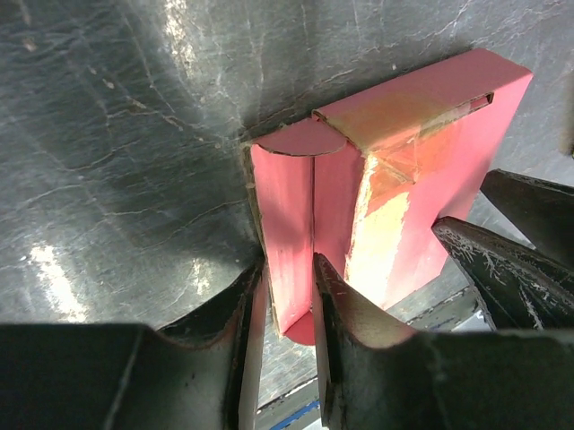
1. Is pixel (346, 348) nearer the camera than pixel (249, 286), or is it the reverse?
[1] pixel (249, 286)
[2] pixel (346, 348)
[2]
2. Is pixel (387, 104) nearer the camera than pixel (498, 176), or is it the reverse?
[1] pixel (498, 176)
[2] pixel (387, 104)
[2]
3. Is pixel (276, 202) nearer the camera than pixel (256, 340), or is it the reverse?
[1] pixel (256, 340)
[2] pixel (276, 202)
[1]
